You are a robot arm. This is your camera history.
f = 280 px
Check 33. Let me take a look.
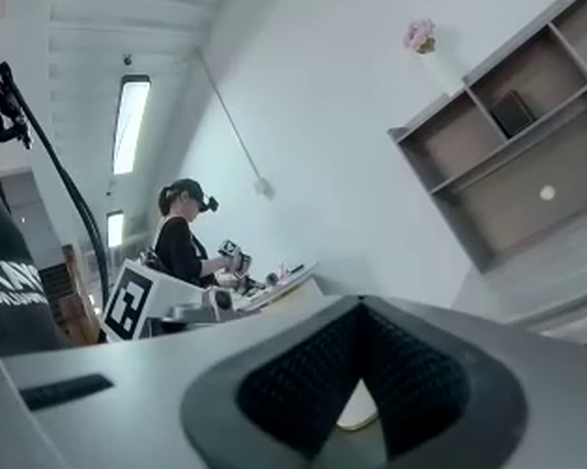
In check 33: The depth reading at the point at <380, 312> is 10 centimetres.
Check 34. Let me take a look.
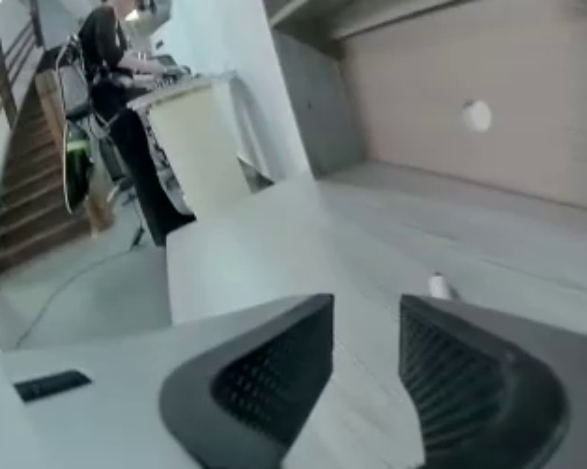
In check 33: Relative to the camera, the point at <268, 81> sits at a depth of 145 centimetres.
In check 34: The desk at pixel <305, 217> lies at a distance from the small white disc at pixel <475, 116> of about 30 centimetres.
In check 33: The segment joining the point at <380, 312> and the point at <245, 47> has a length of 184 centimetres.
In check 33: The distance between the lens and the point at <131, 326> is 21 centimetres.
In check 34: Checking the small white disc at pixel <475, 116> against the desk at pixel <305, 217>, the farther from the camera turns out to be the desk.
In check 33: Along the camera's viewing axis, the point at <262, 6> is 129 centimetres out.
